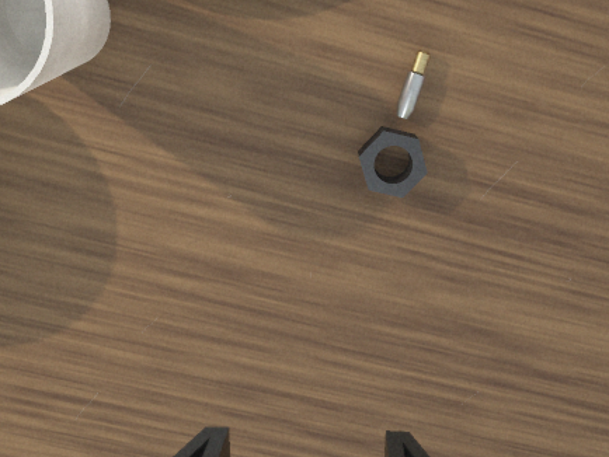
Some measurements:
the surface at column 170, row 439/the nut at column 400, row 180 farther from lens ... The surface at column 170, row 439.
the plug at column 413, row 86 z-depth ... 14.5 in.
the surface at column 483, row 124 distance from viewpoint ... 15.1 in.
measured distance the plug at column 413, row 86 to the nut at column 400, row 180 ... 2.3 in.
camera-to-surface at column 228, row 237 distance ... 16.4 in.
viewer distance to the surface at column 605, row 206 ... 15.6 in.
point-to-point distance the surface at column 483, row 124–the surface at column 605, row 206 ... 4.0 in.
